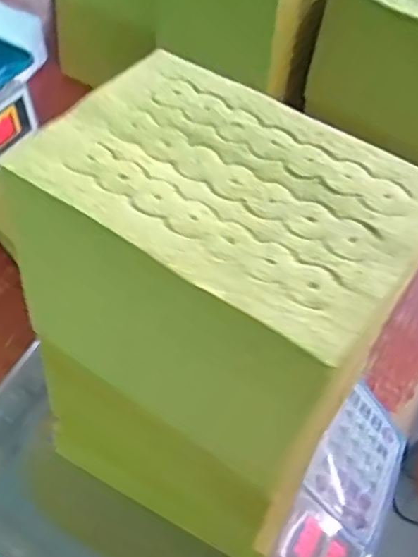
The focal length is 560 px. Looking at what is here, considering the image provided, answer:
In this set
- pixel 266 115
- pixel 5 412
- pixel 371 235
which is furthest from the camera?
pixel 5 412

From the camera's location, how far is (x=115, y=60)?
811 mm

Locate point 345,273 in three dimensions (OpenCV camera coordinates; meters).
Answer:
(0.050, 0.000, 0.227)

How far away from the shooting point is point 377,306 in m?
0.217

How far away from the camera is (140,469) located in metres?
0.341

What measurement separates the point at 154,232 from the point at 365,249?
82 millimetres

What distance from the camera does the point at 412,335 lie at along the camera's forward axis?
2.173 ft

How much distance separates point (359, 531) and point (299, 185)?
325mm

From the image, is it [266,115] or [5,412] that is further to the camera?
[5,412]

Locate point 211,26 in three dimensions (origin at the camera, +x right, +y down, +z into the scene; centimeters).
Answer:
(-0.5, -28.7, 72.9)

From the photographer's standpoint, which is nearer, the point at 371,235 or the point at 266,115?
the point at 371,235

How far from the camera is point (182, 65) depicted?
0.988ft

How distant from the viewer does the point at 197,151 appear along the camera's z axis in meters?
0.264

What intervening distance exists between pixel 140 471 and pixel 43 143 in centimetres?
20.5

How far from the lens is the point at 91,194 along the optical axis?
0.233m

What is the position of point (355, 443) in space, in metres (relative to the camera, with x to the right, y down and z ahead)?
(0.122, 0.143, 0.487)

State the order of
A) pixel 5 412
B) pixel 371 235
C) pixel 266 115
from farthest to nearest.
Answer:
1. pixel 5 412
2. pixel 266 115
3. pixel 371 235

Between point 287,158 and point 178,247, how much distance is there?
0.074 metres

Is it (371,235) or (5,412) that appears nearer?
(371,235)

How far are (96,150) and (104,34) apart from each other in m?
0.601

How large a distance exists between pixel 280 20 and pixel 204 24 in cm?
11.0

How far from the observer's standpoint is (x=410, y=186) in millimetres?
265

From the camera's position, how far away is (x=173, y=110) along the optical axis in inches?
10.87
